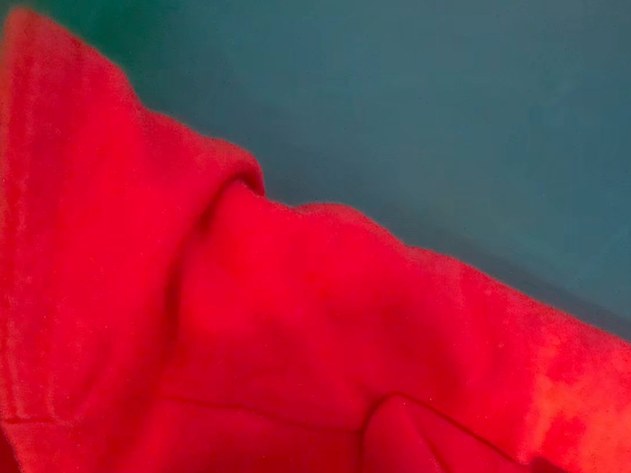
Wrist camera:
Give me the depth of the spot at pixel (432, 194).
10.5 centimetres

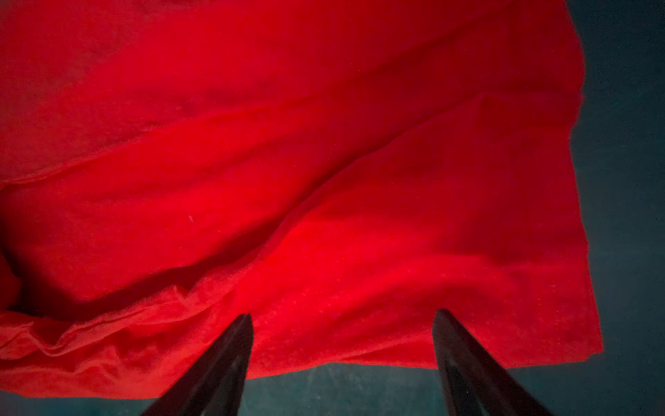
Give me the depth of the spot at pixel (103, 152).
14.3 centimetres

